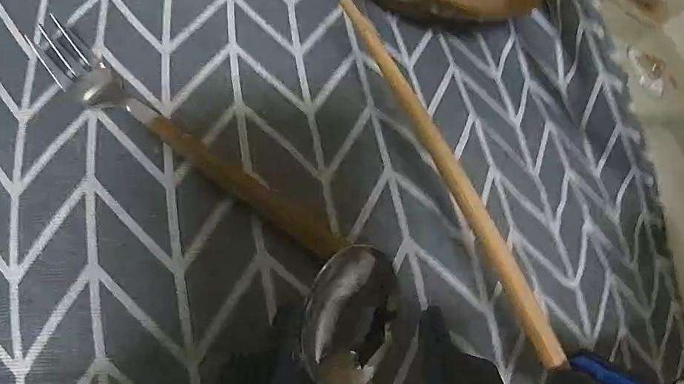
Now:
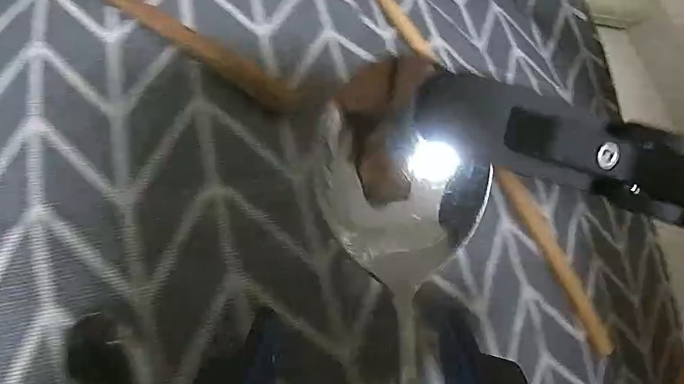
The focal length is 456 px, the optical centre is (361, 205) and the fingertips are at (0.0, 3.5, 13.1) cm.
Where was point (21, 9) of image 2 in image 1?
[69, 137]
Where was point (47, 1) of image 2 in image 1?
[96, 129]
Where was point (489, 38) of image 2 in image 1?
[542, 162]
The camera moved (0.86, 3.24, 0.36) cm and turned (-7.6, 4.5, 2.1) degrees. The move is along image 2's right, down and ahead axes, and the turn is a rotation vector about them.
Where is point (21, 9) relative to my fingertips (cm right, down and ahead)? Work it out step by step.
Match in image 1: (69, 137)
Lens distortion: too large to triangulate
Depth ≈ 11.6 cm
Right of the camera ≈ -12.0 cm
Down from the camera ≈ -6.9 cm
Offset = (right, down, depth) - fingertips = (-12.0, -6.9, 11.6) - (0.0, 3.5, 13.1) = (-12.0, -10.4, -1.5) cm
Between the fingers? no
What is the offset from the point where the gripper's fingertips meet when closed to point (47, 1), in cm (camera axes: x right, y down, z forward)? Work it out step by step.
Match in image 1: (96, 129)
Lens distortion: too large to triangulate
Depth ≈ 12.2 cm
Right of the camera ≈ -11.2 cm
Down from the camera ≈ -7.3 cm
Offset = (right, down, depth) - fingertips = (-11.2, -7.3, 12.2) - (0.0, 3.5, 13.1) = (-11.2, -10.8, -0.9) cm
Between the fingers? no
